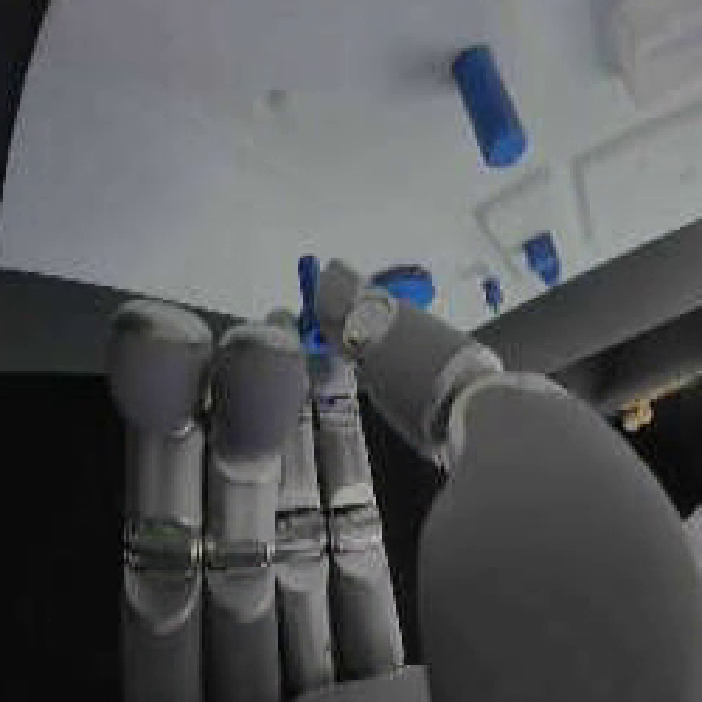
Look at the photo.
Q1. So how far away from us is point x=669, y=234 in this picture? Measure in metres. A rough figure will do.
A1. 0.29

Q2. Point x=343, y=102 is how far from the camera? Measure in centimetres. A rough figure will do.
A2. 14

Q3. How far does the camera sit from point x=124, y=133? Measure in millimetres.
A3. 123

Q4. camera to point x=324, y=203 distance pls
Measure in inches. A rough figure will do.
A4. 8

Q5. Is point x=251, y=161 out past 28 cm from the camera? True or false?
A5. false

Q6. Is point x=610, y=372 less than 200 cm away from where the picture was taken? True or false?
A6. true

